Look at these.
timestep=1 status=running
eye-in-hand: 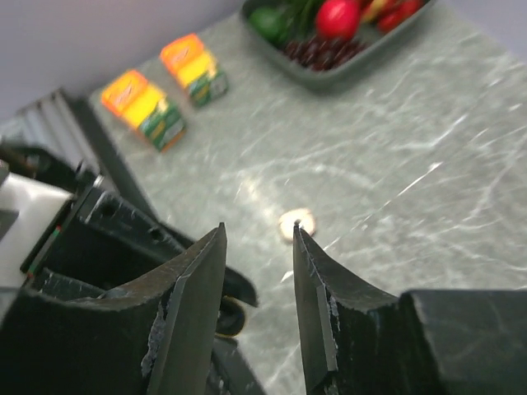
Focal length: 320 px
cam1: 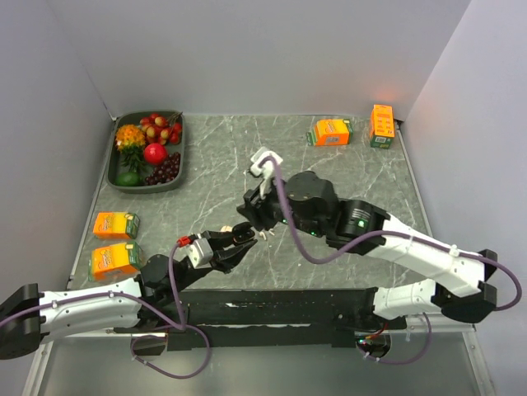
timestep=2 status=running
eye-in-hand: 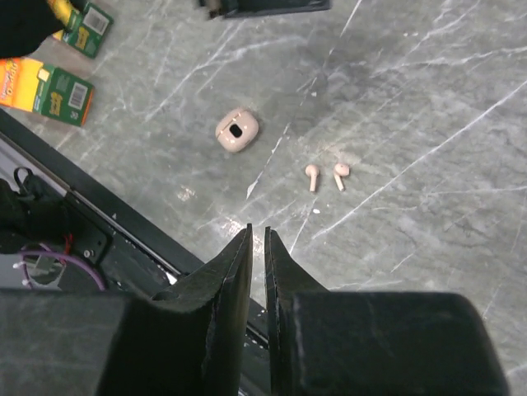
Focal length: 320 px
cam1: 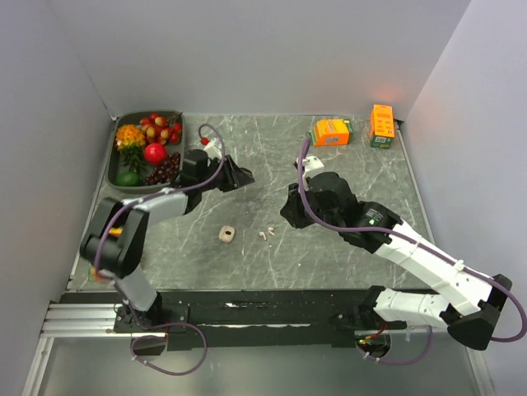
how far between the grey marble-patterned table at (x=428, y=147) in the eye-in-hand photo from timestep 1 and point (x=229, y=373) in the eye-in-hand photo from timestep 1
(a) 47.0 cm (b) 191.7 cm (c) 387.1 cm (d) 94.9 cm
(a) 47.0 cm
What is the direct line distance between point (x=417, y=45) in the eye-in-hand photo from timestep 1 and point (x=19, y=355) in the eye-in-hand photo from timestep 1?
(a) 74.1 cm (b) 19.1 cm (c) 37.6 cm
(a) 74.1 cm
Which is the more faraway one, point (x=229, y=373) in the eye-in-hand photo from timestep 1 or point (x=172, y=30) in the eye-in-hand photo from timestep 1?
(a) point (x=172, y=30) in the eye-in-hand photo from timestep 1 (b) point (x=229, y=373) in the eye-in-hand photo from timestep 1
(a) point (x=172, y=30) in the eye-in-hand photo from timestep 1
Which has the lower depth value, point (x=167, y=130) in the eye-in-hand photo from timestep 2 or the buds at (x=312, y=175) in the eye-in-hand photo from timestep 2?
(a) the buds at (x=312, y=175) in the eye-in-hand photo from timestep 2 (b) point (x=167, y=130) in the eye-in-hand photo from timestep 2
(a) the buds at (x=312, y=175) in the eye-in-hand photo from timestep 2
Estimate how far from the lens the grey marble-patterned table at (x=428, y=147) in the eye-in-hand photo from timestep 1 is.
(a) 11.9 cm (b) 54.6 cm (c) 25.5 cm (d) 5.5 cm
(b) 54.6 cm
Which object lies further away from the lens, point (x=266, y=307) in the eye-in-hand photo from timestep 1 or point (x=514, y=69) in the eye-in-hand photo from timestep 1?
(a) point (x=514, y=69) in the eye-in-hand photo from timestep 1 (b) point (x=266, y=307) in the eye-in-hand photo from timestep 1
(a) point (x=514, y=69) in the eye-in-hand photo from timestep 1
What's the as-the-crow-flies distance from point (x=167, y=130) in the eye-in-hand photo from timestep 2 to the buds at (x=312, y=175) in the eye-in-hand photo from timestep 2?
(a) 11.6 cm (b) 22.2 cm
(b) 22.2 cm
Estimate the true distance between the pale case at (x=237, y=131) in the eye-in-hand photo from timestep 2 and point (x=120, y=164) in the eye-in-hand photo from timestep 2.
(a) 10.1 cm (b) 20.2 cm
(b) 20.2 cm
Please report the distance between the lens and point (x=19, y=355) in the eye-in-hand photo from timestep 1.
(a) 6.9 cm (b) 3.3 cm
(b) 3.3 cm
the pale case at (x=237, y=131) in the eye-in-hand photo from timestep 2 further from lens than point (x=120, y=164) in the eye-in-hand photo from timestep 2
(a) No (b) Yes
(a) No
